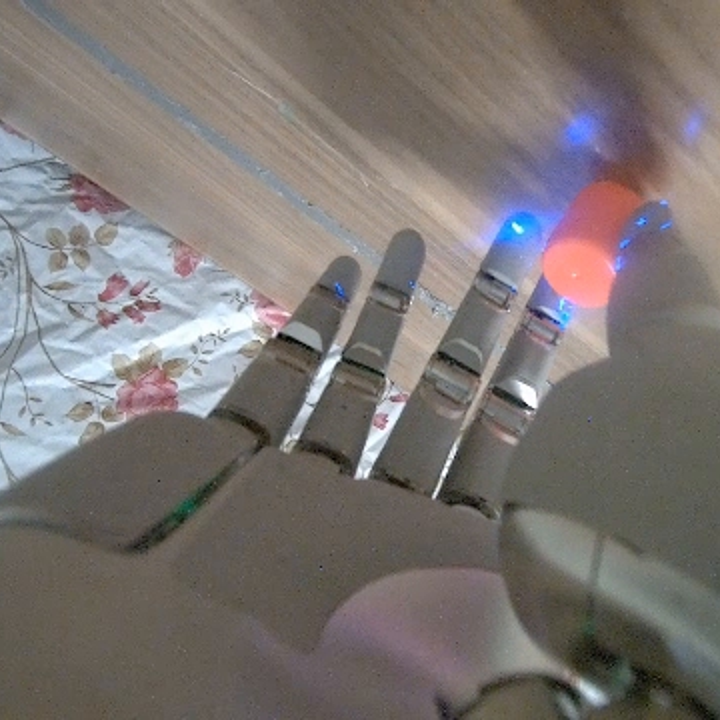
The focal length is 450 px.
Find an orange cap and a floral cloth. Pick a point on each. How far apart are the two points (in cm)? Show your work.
Orange cap: pixel (583, 249), depth ≈ 12.6 cm
Floral cloth: pixel (5, 319), depth ≈ 42.1 cm
Offset in the image plane ≈ 44.0 cm
Depth offset = 42.1 - 12.6 = 29.5 cm
Distance = sqrt(offset in the image plane^2 + depth offset^2) = sqrt(44.0^2 + 29.5^2) = 53.0 cm
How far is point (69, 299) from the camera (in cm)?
43.8
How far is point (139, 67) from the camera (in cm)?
22.3
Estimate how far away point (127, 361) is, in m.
0.451
